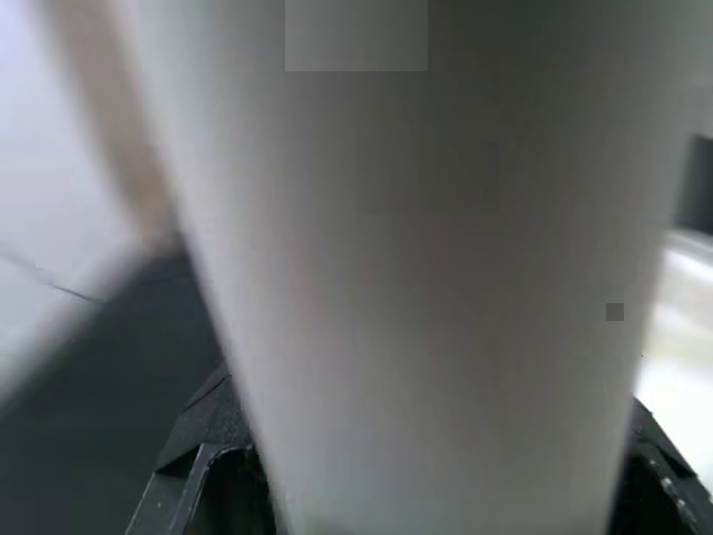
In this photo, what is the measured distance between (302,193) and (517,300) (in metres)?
0.025

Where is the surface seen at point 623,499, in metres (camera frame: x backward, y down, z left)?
(-0.065, 0.034, -0.038)

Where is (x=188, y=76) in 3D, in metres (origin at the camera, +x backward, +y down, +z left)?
(-0.046, -0.019, 0.017)

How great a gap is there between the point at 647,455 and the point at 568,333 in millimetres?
28

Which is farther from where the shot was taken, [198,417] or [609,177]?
[198,417]

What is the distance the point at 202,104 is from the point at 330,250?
0.067ft

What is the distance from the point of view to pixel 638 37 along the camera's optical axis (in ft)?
0.130

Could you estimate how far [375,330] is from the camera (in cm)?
5.1

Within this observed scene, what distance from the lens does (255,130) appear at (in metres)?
0.046

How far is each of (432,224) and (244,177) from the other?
21 mm

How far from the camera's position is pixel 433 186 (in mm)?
43

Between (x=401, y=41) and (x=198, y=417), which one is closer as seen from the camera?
(x=401, y=41)

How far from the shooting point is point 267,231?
5.1 cm

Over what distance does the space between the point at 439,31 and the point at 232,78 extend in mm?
20

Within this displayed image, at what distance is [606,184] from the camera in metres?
0.045

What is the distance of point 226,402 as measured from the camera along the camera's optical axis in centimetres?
6.8

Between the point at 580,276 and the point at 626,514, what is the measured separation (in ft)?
0.134

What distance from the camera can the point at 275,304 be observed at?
5.5 centimetres

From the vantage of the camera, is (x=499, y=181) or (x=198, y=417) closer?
(x=499, y=181)

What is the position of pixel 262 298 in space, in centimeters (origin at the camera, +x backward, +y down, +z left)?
(-5.6, 0.4, 1.2)

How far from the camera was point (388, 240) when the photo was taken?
0.046 metres
